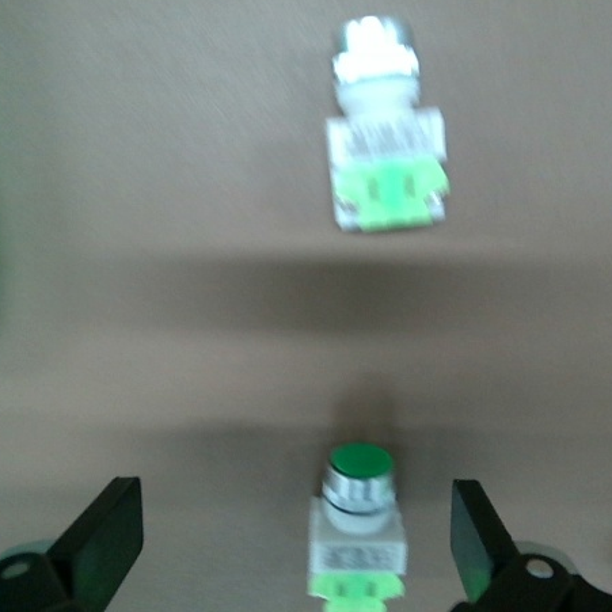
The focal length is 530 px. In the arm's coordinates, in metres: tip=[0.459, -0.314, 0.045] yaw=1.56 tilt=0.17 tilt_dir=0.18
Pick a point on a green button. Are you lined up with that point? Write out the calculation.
Green button: pixel (358, 459)
Where the gripper would land: (301, 407)
Error right in the picture ≈ 0.023 m
Error up in the picture ≈ -0.018 m
Picture right, in the arm's axes = (cos(yaw), sin(yaw)) = (cos(1.56), sin(1.56)) = (0.011, 1.000)
Picture up, in the arm's axes = (-sin(yaw), cos(yaw)) = (-1.000, 0.011)
Move = error right · picture right + error up · picture up = 0.023 · (0.011, 1.000) + (-0.018) · (-1.000, 0.011) = (0.018, 0.023) m
Goal = tip + move = (0.459, -0.314) + (0.018, 0.023) = (0.477, -0.291) m
Distance to move = √(0.018² + 0.023²) = 0.029 m
Lined up (within 0.02 m)? 0.029 ≥ 0.02, so no
